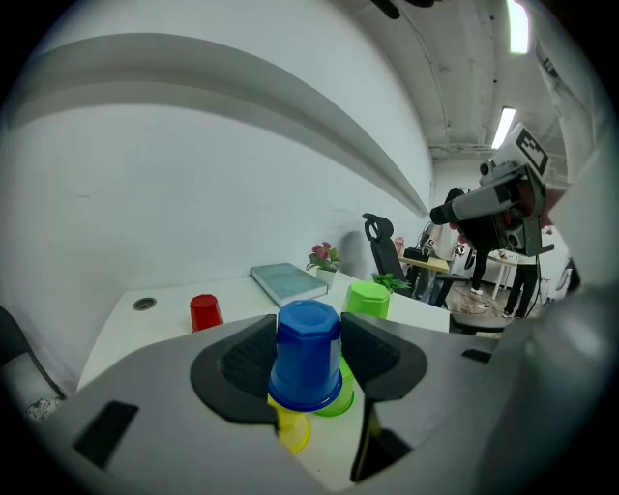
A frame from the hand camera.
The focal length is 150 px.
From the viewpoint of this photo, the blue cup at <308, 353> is 78 millimetres away.
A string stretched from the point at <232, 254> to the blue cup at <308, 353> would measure 483 millimetres.
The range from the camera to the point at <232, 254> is 480 millimetres.
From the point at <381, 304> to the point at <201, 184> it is 530 millimetres.
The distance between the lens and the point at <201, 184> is 373 millimetres.
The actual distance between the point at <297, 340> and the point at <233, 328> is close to 42 millimetres.
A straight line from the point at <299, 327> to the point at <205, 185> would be 490 millimetres long.
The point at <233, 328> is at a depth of 66 millimetres.
